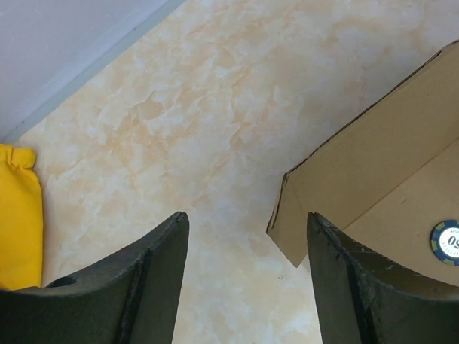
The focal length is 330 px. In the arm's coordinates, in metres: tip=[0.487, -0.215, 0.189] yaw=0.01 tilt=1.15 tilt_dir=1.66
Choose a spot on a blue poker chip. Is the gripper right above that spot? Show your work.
Blue poker chip: at (453, 238)
Going straight down, the gripper lands at: (278, 247)
Error right in the image: about 0.155 m
Error up in the image: about 0.006 m
Image right, in the arm's axes = (cos(yaw), sin(yaw)) = (cos(0.01), sin(0.01)) = (1.000, 0.010)
Image up, in the arm's axes = (-sin(yaw), cos(yaw)) = (-0.010, 1.000)
Move = error right * image right + error up * image up = 0.155 * (1.000, 0.010) + 0.006 * (-0.010, 1.000) = (0.155, 0.008) m
Target = tip + move = (0.487, -0.215) + (0.155, 0.008) = (0.642, -0.207) m
Distance to move = sqrt(0.155^2 + 0.008^2) = 0.155 m
Lined up (within 0.02 m)? 0.155 >= 0.02, so no
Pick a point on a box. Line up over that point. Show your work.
Box: at (432, 160)
Going straight down, the gripper lands at: (278, 247)
Error right in the image: about 0.147 m
Error up in the image: about 0.079 m
Image right, in the arm's axes = (cos(yaw), sin(yaw)) = (cos(0.01), sin(0.01)) = (1.000, 0.010)
Image up, in the arm's axes = (-sin(yaw), cos(yaw)) = (-0.010, 1.000)
Move = error right * image right + error up * image up = 0.147 * (1.000, 0.010) + 0.079 * (-0.010, 1.000) = (0.146, 0.080) m
Target = tip + move = (0.487, -0.215) + (0.146, 0.080) = (0.633, -0.135) m
Distance to move = sqrt(0.146^2 + 0.080^2) = 0.166 m
Already lined up (within 0.02 m)? 0.166 >= 0.02, so no
